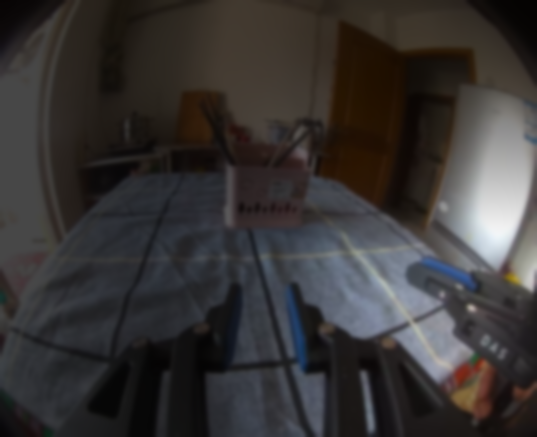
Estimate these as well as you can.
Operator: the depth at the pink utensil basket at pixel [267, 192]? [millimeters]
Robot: 347 millimeters.
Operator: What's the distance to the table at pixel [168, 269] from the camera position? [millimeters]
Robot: 245 millimeters.
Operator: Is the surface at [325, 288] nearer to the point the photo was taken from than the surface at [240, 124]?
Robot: Yes.
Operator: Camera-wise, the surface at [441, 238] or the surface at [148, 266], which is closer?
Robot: The surface at [148, 266].
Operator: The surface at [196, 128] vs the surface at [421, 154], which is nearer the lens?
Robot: The surface at [196, 128].
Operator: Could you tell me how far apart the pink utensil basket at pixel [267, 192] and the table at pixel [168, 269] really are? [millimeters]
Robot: 202 millimeters.
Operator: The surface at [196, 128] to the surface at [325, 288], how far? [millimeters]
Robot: 1624 millimeters.
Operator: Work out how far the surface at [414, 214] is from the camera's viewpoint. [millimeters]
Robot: 2840 millimeters.
